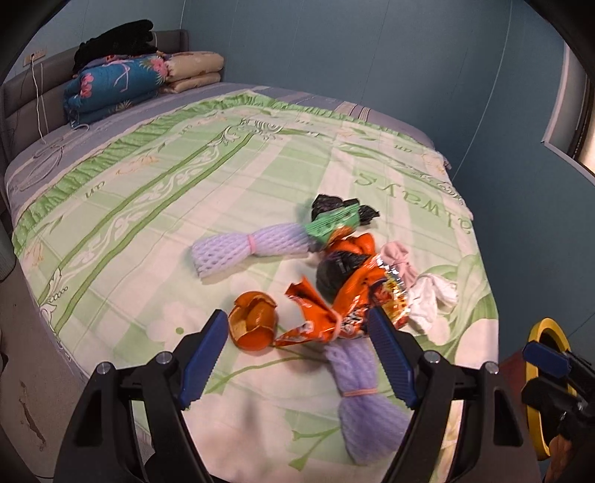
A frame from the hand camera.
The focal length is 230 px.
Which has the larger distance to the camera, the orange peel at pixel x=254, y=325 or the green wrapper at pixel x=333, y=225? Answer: The green wrapper, by depth.
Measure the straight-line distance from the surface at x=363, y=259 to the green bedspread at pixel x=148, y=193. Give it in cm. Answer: Around 39.0 cm, point to point.
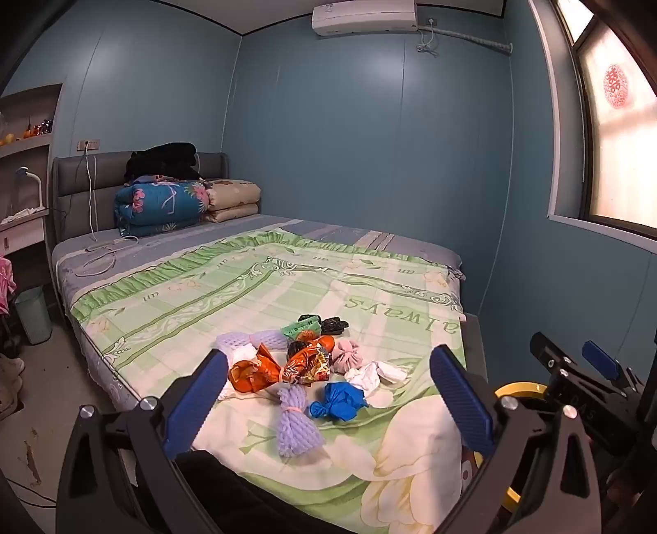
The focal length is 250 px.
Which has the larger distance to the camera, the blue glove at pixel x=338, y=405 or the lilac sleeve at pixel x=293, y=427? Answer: The blue glove, by depth.
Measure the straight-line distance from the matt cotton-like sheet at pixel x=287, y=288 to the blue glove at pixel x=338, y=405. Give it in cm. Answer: Around 50.6 cm, point to point.
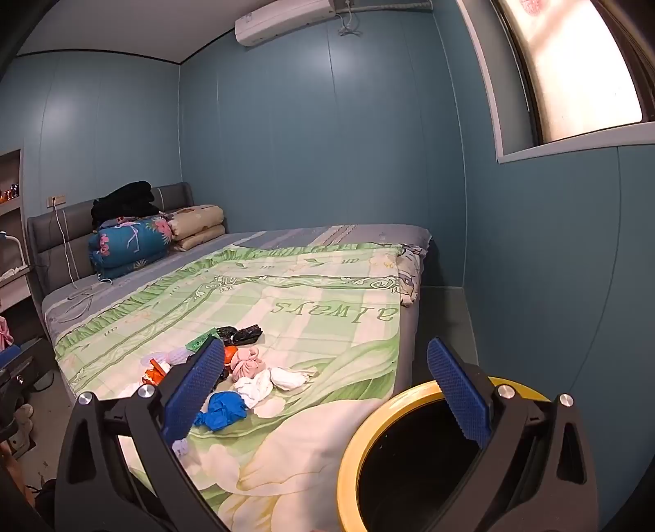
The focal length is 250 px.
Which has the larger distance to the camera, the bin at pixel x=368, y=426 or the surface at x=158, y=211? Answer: The surface at x=158, y=211, by depth.
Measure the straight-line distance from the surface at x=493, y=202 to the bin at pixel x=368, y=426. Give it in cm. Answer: Around 98.4 cm, point to point.
